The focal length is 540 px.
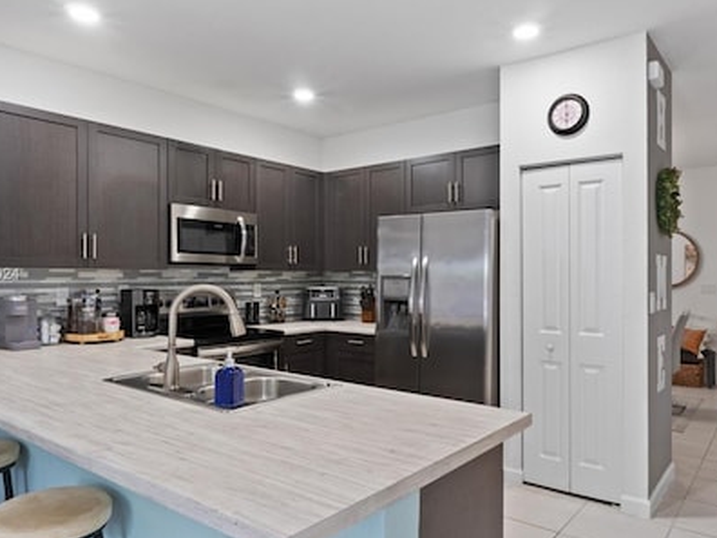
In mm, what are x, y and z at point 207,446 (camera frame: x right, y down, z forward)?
(-383, 451, 1385)

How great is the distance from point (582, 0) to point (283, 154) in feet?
9.57

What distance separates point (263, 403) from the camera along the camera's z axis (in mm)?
1811

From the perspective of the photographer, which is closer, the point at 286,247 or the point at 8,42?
the point at 8,42

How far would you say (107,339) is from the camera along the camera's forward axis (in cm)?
347

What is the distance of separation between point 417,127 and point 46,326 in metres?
3.19

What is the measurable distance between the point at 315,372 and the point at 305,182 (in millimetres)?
1701

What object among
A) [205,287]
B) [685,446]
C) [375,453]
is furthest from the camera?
[685,446]

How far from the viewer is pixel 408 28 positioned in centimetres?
300

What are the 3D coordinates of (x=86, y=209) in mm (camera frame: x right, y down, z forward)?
(-1657, -363, 3350)

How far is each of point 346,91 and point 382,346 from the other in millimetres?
1890

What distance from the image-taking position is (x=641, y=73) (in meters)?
2.99

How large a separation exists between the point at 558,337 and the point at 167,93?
3251 mm

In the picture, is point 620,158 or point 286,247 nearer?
point 620,158

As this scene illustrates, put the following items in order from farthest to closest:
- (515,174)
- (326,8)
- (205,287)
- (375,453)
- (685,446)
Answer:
(685,446) → (515,174) → (326,8) → (205,287) → (375,453)

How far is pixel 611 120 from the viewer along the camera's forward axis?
309 centimetres

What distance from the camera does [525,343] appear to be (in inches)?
135

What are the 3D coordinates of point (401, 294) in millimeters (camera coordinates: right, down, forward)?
(302, 179, 3820)

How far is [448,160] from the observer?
4237mm

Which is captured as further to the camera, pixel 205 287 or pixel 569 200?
pixel 569 200

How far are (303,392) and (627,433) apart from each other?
2.03 m

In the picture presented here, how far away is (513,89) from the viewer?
347cm

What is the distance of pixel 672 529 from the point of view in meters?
2.81
